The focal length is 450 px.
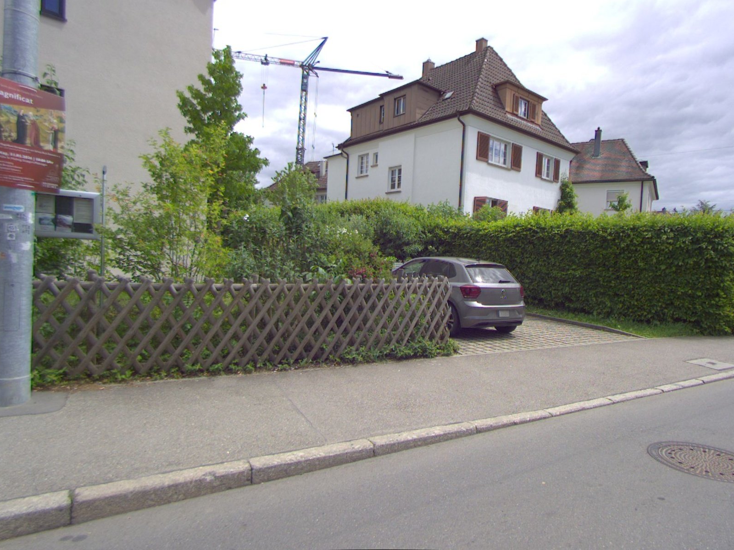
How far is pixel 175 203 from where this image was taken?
5.45 metres

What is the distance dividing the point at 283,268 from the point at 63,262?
272 centimetres

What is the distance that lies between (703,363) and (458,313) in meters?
4.02

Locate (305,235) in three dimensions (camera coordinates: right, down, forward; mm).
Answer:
(-908, -560, 6746)

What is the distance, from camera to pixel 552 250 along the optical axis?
12.3 metres

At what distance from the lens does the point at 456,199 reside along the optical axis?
21.0 m

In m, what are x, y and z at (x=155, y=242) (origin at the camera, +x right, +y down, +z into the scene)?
(-2.50, -0.37, 5.48)

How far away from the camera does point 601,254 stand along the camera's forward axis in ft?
37.0

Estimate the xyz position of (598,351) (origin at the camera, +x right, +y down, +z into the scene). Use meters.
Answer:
(3.89, 1.24, 7.41)

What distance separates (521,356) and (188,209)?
198 inches

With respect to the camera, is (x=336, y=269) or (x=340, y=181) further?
(x=340, y=181)

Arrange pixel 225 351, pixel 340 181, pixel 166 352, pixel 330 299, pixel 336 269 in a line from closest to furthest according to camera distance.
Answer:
pixel 166 352 → pixel 225 351 → pixel 330 299 → pixel 336 269 → pixel 340 181

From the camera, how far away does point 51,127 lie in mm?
4157

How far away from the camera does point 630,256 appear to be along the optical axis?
10.8 metres

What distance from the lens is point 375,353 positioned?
631 cm

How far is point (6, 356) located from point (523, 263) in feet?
39.0

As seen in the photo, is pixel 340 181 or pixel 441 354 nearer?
pixel 441 354

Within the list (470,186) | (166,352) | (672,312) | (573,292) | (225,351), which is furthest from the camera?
(470,186)

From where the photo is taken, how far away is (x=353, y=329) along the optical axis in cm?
654

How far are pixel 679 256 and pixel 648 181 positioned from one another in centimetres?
2744

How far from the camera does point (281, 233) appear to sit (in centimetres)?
681

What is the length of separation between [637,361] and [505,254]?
6.79 meters
